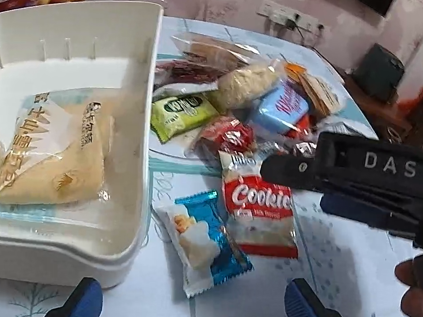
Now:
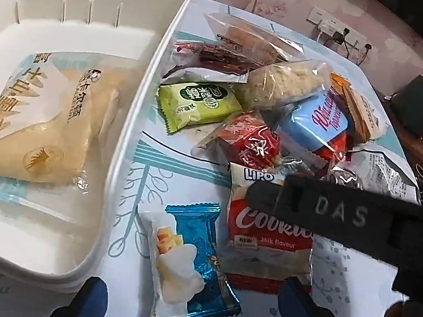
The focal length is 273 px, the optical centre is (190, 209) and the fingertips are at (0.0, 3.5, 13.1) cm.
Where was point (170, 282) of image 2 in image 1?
[193, 253]
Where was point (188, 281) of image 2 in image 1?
[208, 248]
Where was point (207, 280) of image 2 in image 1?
[221, 243]
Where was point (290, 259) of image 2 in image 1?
[279, 226]
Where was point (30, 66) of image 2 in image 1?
[32, 106]
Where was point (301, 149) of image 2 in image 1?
[272, 134]
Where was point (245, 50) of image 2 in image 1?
[210, 60]
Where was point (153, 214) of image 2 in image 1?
[166, 207]
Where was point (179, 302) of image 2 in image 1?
[204, 267]
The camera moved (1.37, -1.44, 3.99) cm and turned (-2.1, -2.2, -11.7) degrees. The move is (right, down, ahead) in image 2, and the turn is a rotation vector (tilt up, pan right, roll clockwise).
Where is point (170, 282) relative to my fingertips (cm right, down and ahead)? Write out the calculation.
Same point in image 1: (193, 253)
Lens distortion: small
Without the rotation = (193, 253) rotated by (2.1, 2.2, 11.7) degrees = (195, 244)
Disparity in y = 244 − 282 = -38 px
Pixels from centre = 244 − 209 = 35 px
Depth = (focal length × move down − pixels from centre × move ahead) ÷ disparity = (273 × (-1.44) − 35 × 3.99) ÷ (-38) = (-393.12 − 139.65) ÷ (-38) = -532.77 ÷ (-38) = 14.0 cm
Right of the camera = (x − centre x) × depth ÷ focal length = (170 − 190) × 14.0 ÷ 273 = -1.0 cm
Down from the camera = (y − centre y) × depth ÷ focal length = (282 − 209) × 14.0 ÷ 273 = 3.7 cm
Offset = (right, down, depth) − fingertips = (-1.0, 3.7, 14.0) − (0.0, 3.5, 13.1) = (-1.0, 0.2, 0.9) cm
Between the fingers? maybe
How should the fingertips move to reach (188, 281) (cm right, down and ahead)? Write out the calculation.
Same point in image 1: (208, 248)
Lens distortion: small
Without the rotation = (208, 248) rotated by (2.1, 2.2, 11.7) degrees = (211, 242)
Disparity in y = 242 − 281 = -39 px
Pixels from centre = 242 − 209 = 33 px
Depth = (focal length × move down − pixels from centre × move ahead) ÷ disparity = (273 × (-1.44) − 33 × 3.99) ÷ (-39) = (-393.12 − 131.67) ÷ (-39) = -524.79 ÷ (-39) = 13.5 cm
Right of the camera = (x − centre x) × depth ÷ focal length = (188 − 190) × 13.5 ÷ 273 = -0.1 cm
Down from the camera = (y − centre y) × depth ÷ focal length = (281 − 209) × 13.5 ÷ 273 = 3.6 cm
Offset = (right, down, depth) − fingertips = (-0.1, 3.6, 13.5) − (0.0, 3.5, 13.1) = (-0.1, 0.1, 0.4) cm
Between the fingers? yes
